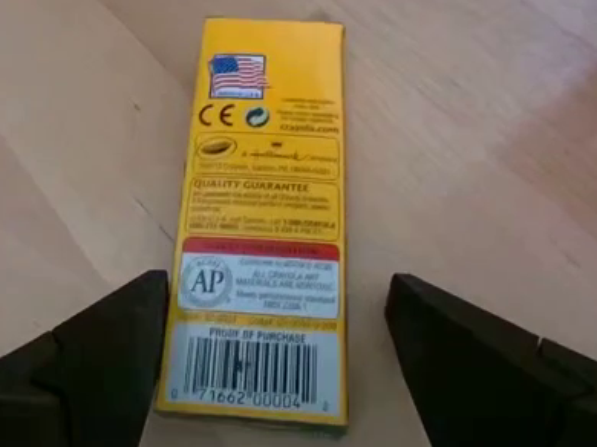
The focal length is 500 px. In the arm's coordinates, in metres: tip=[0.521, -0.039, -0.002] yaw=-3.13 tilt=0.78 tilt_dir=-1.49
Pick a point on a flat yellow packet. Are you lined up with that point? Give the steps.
Flat yellow packet: pixel (264, 202)
Spot straight below the gripper: (276, 293)
Error right in the image ~ -0.003 m
Error up in the image ~ 0.020 m
Image right, in the arm's axes = (cos(yaw), sin(yaw)) = (cos(-3.13), sin(-3.13)) = (-1.000, -0.012)
Image up, in the arm's axes = (-sin(yaw), cos(yaw)) = (0.012, -1.000)
Move = error right * image right + error up * image up = -0.003 * (-1.000, -0.012) + 0.020 * (0.012, -1.000) = (0.003, -0.020) m
New position = tip + move = (0.521, -0.039) + (0.003, -0.020) = (0.524, -0.059) m
Length of the move = sqrt(0.003**2 + (-0.020)**2) = 0.02022 m
Lined up (within 0.02 m)? 0.02022 >= 0.02, so no
